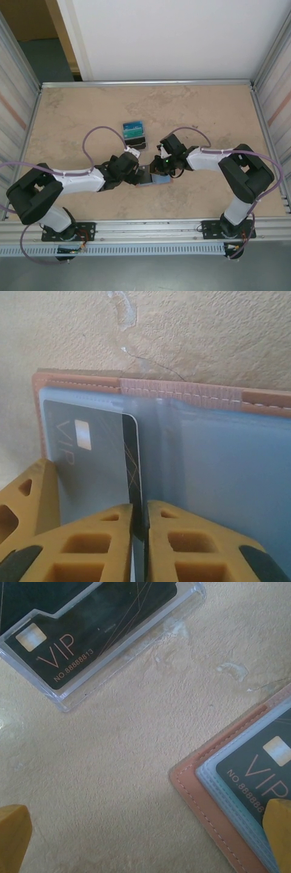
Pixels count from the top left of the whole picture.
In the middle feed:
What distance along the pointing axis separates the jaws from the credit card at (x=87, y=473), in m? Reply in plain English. Roughly 0.019 m.
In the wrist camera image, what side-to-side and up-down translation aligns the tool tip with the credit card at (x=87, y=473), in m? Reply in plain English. 0.021 m to the left and 0.002 m up to line up with the credit card at (x=87, y=473).
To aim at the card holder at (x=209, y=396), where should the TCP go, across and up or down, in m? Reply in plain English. 0.019 m to the right and 0.042 m up should do it.
